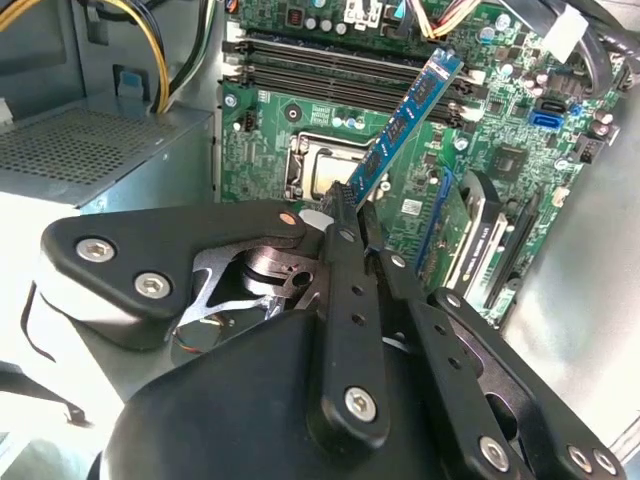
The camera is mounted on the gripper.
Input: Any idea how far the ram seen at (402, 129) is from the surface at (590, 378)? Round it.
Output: 18 cm
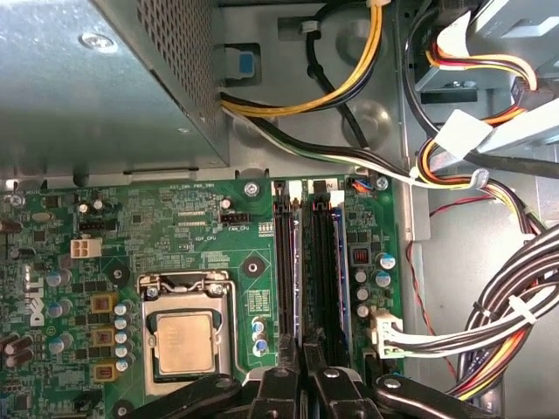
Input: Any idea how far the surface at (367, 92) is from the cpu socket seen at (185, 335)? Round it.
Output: 17 cm
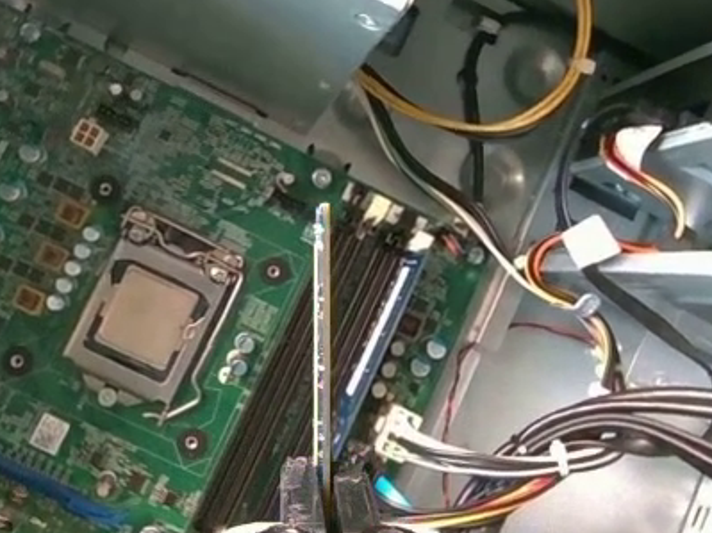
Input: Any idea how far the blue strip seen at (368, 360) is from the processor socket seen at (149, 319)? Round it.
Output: 9 cm
